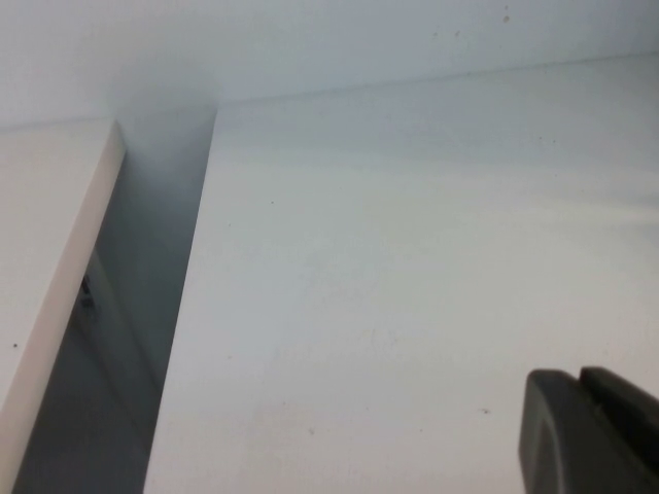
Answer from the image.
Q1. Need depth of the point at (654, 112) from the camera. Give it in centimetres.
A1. Maybe 48.8 centimetres.

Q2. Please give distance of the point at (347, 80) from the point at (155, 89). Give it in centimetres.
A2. Roughly 17.4 centimetres.

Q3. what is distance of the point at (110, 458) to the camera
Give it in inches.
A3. 29.6 inches.

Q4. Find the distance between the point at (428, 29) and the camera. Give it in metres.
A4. 0.548 metres.

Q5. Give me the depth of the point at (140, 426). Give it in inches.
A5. Looks like 28.1 inches.

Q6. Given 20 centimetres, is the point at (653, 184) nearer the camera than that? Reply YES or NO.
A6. NO

